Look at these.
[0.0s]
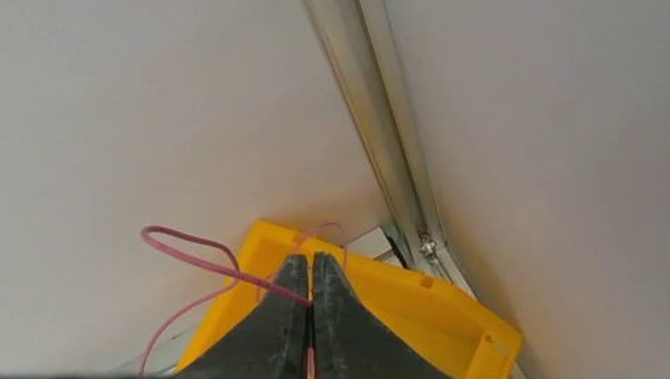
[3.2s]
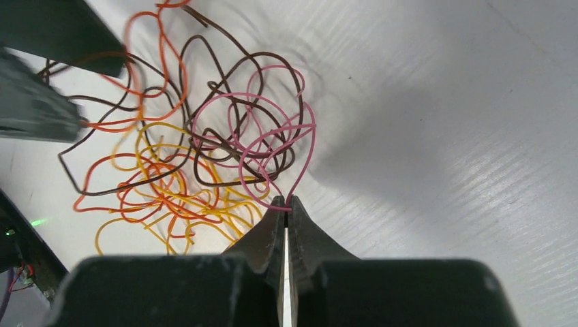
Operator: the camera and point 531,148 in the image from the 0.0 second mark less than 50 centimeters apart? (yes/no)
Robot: Yes.
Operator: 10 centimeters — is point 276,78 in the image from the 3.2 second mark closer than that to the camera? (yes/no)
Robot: No.
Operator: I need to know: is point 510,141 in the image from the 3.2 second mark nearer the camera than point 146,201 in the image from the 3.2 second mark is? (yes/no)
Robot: Yes.
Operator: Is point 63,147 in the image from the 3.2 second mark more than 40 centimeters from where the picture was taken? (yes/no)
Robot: No.
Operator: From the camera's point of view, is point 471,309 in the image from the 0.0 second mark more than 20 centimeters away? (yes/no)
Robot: Yes.
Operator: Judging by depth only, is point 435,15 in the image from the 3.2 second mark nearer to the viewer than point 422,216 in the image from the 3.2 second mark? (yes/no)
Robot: Yes.
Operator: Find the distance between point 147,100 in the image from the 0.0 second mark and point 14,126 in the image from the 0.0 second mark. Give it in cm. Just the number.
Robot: 6.1
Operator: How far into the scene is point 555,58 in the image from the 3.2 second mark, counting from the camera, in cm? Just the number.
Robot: 10.9
